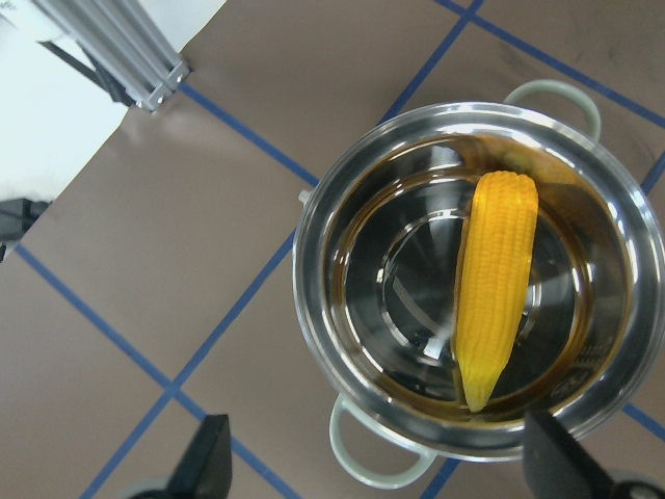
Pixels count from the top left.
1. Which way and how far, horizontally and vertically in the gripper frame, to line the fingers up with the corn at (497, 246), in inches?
right: 4.2 inches / up: 1.6 inches
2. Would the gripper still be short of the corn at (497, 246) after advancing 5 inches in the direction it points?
yes
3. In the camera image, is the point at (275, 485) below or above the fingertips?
below
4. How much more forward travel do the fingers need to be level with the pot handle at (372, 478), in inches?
5.4 inches
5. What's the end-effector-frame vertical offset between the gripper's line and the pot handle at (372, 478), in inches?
down: 4.0 inches
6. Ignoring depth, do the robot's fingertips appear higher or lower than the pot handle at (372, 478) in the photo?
higher
